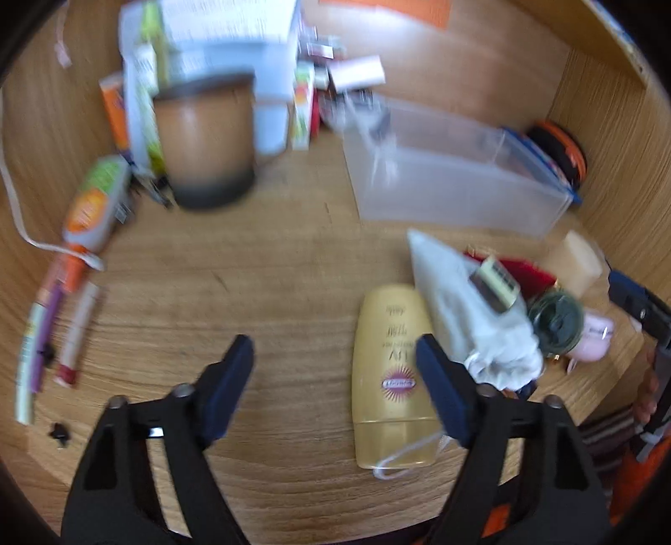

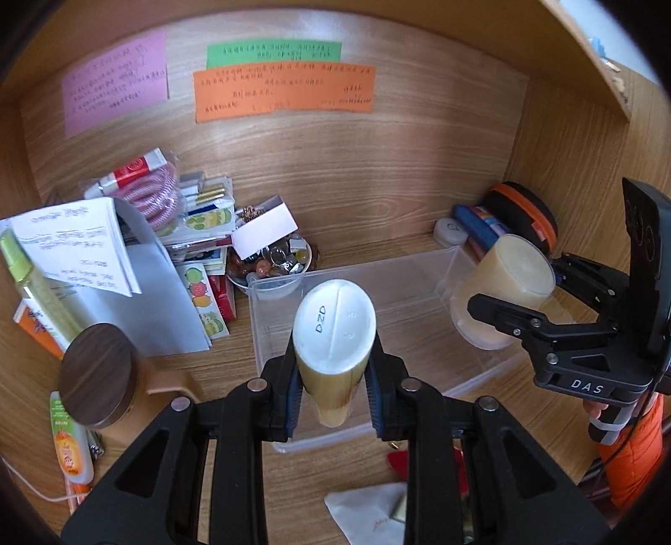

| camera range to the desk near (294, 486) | 166 mm |
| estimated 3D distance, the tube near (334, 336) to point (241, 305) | 262 mm |
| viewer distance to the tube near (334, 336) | 80 mm |
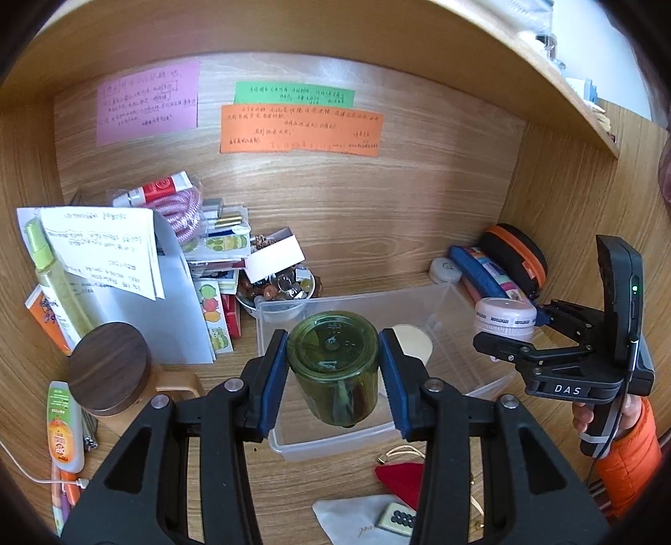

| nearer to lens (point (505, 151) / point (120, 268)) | Point (120, 268) |
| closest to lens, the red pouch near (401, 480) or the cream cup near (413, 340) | The red pouch |
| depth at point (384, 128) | 310 mm |
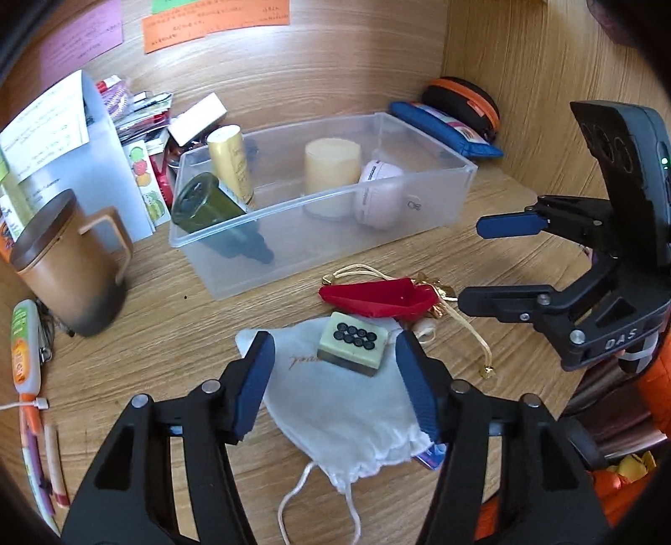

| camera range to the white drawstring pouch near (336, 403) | 115 mm |
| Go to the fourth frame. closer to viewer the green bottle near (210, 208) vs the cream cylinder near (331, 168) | The green bottle |
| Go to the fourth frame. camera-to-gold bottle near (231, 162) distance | 174 mm |
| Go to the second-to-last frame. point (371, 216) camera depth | 388 mm |
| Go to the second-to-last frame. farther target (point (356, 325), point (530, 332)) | Point (530, 332) |
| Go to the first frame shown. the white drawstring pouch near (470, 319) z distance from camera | 119 mm |
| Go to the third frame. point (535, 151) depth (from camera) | 341 mm |
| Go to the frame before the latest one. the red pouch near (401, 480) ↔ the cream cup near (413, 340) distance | 147 mm |
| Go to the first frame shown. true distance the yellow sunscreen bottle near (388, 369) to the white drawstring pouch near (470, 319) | 49 mm |
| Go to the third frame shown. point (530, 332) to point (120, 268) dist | 328 mm |
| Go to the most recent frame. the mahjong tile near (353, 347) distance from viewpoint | 129 mm |
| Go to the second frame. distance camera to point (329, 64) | 219 mm |
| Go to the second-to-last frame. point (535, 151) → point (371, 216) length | 360 mm |
